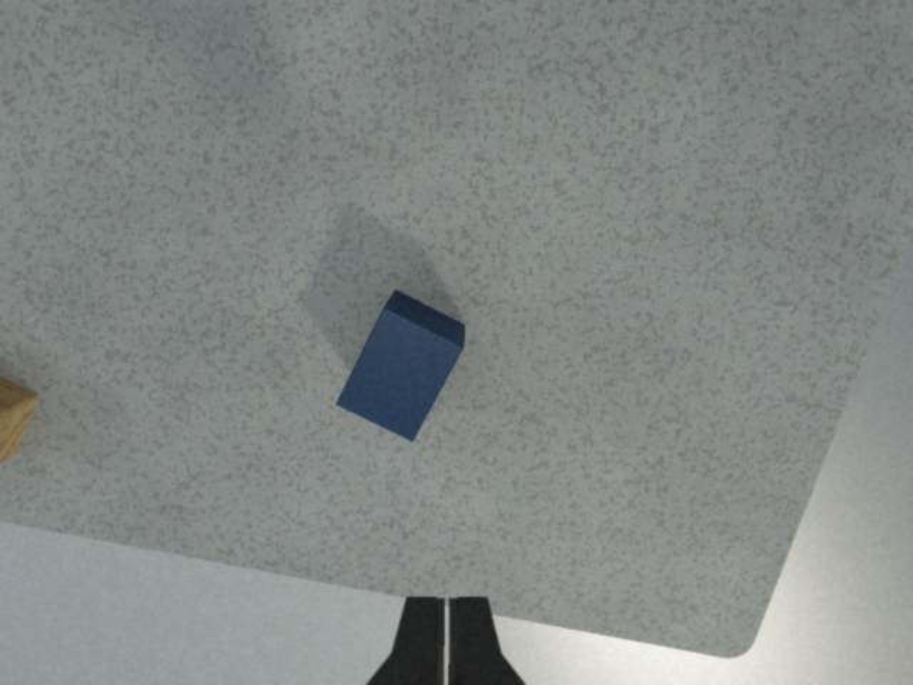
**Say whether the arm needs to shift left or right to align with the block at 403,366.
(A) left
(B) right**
(A)

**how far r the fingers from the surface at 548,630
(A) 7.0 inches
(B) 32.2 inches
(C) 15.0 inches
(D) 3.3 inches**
(A)

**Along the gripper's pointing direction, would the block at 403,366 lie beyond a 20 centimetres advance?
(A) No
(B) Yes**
(A)

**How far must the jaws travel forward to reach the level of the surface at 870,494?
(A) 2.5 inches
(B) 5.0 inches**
(B)

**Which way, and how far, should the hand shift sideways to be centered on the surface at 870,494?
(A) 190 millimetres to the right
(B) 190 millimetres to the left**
(A)

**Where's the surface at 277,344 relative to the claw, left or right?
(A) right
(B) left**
(B)

